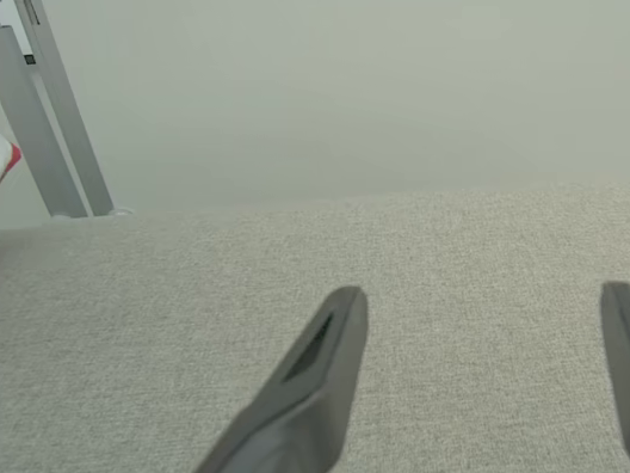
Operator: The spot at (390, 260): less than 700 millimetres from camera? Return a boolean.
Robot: true
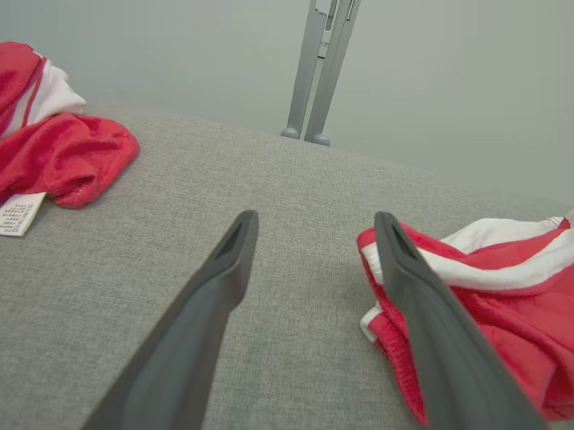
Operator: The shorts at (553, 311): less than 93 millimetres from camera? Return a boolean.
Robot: false
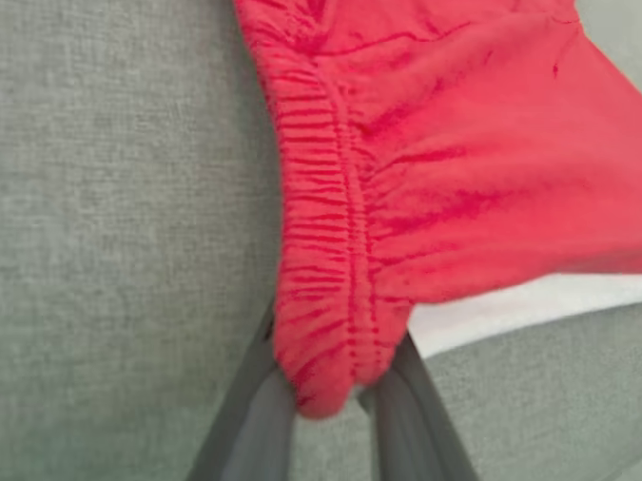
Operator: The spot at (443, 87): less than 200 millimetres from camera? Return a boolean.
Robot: true
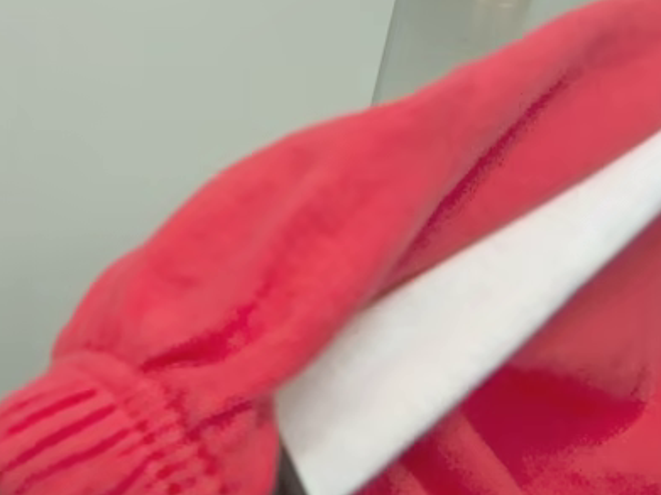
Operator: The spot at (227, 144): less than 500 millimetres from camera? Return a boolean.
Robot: false
